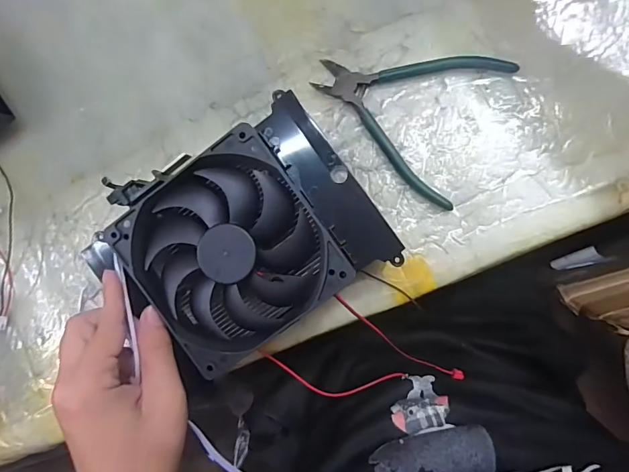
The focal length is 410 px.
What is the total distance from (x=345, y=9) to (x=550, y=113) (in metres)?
0.179

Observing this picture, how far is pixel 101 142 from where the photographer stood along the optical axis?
0.367 m

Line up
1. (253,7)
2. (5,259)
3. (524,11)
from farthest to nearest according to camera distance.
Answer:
(5,259) > (253,7) > (524,11)

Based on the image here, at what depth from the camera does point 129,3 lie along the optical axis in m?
0.354

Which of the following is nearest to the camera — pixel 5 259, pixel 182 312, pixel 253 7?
pixel 182 312

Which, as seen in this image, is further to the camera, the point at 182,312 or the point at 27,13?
the point at 27,13

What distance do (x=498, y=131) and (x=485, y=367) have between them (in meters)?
0.267

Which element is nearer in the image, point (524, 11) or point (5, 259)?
point (524, 11)

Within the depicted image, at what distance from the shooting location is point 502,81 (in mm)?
313

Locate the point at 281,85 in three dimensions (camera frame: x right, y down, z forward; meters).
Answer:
(-0.027, -0.126, 0.343)

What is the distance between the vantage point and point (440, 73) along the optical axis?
322 millimetres

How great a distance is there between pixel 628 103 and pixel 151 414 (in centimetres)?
38.7

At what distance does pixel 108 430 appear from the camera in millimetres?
229

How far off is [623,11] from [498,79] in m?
0.100

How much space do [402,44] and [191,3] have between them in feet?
0.600

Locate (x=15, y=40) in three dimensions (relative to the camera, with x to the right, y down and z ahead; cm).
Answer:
(-27.9, -18.3, 38.2)

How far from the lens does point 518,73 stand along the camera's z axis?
312 mm

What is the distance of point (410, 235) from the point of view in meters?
0.326

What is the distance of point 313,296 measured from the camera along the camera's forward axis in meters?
0.257

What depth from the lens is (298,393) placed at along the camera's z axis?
1.631 ft

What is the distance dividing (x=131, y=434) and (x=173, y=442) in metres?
0.025

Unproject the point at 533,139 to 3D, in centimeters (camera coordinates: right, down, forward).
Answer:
(16.6, -7.3, 31.0)

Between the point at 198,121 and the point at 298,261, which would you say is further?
the point at 198,121
